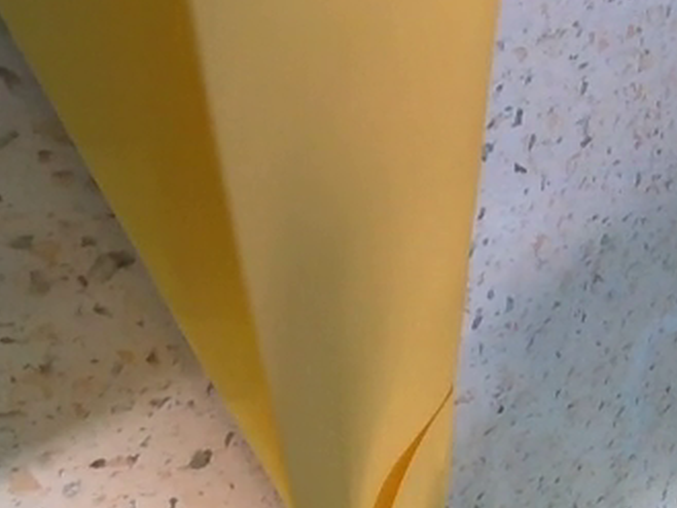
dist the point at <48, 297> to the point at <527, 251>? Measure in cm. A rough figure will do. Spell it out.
Ten centimetres.
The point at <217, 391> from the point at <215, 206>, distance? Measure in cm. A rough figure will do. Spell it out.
Four centimetres.
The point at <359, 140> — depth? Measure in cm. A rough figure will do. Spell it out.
Ten centimetres.
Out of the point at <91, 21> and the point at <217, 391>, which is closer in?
The point at <91, 21>.
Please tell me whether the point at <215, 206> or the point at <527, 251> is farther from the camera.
The point at <527, 251>.
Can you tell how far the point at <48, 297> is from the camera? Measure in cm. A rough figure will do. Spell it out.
Ten centimetres.
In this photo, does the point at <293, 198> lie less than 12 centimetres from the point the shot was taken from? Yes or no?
Yes.
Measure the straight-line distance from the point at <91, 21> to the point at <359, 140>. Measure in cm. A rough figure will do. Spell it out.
Four centimetres.
